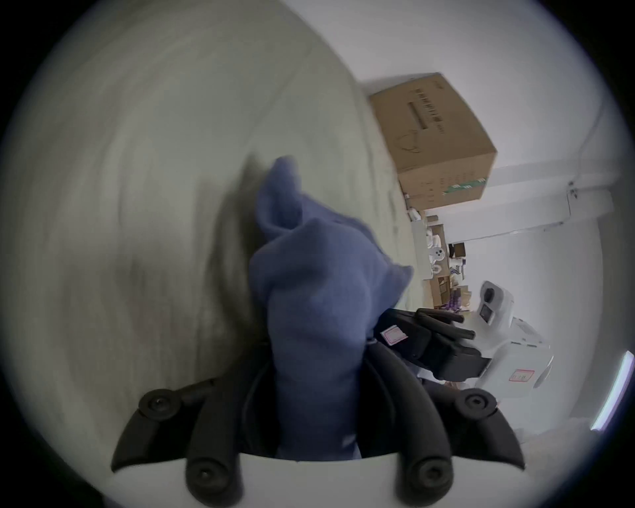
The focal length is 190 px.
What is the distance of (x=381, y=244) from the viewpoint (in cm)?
28.0

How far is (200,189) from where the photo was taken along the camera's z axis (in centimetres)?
6.9

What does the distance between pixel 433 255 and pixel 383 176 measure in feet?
1.99

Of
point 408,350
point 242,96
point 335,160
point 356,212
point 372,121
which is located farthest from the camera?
point 372,121

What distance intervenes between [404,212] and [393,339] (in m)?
0.59

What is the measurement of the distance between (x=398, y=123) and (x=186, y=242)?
3.368 feet

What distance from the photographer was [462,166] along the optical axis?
0.60 metres

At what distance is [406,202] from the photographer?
0.82 m

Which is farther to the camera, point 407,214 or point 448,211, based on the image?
point 448,211

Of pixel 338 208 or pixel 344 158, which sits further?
pixel 344 158

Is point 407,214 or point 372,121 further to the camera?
point 407,214

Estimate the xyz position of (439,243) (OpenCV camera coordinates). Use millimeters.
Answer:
(929, -85, 1250)

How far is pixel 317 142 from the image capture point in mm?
164

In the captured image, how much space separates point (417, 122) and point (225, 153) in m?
0.98

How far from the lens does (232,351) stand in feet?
0.23

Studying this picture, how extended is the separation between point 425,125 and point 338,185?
84.8cm

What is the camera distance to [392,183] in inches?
20.33

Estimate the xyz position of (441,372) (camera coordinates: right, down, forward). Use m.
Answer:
(0.111, 0.107, 0.124)

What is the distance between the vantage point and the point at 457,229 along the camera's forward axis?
2267 millimetres

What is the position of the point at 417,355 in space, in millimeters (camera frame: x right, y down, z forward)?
(96, 96, 148)

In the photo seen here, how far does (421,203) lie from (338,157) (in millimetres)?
1017

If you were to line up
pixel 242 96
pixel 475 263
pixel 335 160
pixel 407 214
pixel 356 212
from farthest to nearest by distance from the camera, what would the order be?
pixel 475 263 → pixel 407 214 → pixel 356 212 → pixel 335 160 → pixel 242 96

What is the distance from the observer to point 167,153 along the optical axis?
0.06 metres
